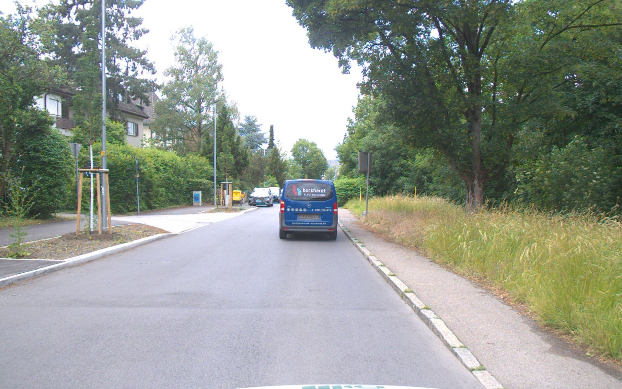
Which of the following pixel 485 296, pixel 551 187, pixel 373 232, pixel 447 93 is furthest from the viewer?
pixel 551 187

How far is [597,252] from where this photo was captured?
6532mm

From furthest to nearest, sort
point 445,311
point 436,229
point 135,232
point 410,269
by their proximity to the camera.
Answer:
point 135,232
point 436,229
point 410,269
point 445,311

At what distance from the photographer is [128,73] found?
43381mm

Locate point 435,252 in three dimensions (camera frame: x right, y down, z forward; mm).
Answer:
(2789, 1359, 12230)

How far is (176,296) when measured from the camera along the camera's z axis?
7.57 meters

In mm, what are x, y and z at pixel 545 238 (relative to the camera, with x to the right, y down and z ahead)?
(3175, 620, 7237)

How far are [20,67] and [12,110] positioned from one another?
3.30 meters

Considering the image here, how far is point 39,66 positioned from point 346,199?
32161mm

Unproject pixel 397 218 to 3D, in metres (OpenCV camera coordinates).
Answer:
(2.99, 0.96, 19.20)

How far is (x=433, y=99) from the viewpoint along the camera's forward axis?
2032cm

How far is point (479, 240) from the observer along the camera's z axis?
10.2 m

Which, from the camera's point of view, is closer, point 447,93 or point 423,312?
point 423,312

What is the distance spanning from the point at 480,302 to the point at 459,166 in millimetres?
14334

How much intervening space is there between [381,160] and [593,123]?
82.4 feet

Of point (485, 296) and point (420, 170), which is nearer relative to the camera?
point (485, 296)

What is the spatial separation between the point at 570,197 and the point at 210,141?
102ft

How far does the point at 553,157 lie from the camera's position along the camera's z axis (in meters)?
24.6

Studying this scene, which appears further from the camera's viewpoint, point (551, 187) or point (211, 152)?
point (211, 152)

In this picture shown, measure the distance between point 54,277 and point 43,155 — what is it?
41.6ft

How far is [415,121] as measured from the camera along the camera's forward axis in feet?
67.9

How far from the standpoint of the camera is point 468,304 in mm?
6882

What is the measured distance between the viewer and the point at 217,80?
51163 mm
